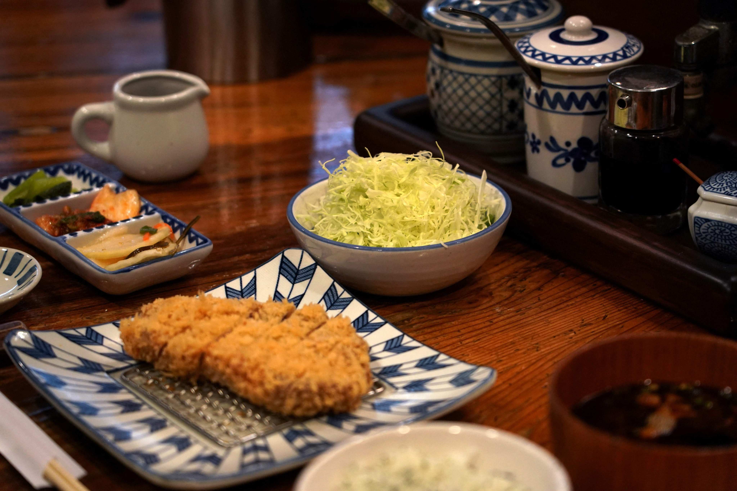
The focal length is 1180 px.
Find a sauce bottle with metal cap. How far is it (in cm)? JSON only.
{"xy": [645, 147], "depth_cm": 84.8}
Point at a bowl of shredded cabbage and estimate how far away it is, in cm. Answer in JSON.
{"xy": [399, 222], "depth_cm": 85.5}
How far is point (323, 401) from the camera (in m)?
0.691
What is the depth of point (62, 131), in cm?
119.6
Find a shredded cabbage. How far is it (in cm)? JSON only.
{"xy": [399, 202], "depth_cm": 86.1}
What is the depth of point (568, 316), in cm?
82.6
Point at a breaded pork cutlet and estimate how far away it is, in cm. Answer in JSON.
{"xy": [255, 350], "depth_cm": 71.1}
